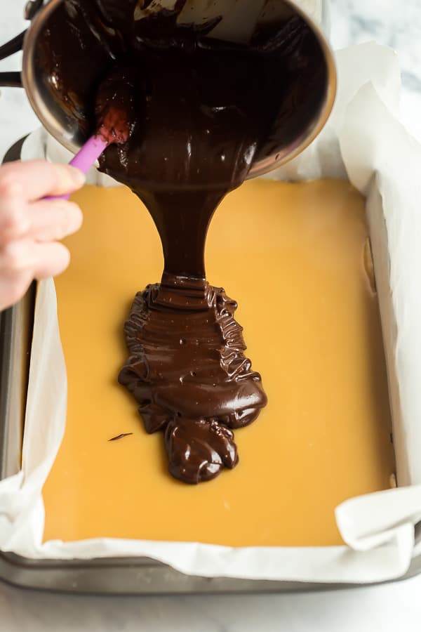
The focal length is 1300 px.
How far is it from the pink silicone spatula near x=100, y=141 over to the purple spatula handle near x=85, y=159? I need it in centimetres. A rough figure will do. It's about 4 cm.
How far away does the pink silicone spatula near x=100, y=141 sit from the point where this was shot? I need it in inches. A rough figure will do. 32 in, roughly.
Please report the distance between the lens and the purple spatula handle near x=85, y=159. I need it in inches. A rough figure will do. It's about 31 in away.
